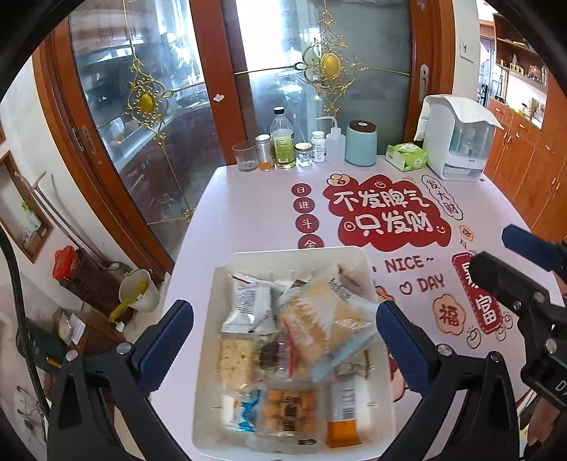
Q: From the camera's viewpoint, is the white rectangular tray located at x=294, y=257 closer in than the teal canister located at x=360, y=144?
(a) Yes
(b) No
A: (a) Yes
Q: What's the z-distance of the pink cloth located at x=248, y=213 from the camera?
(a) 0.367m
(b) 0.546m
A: (b) 0.546m
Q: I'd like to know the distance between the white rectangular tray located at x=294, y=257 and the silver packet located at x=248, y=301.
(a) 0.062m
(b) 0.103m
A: (b) 0.103m
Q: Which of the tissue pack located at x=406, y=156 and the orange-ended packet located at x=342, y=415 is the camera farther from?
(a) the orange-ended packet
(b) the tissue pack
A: (b) the tissue pack
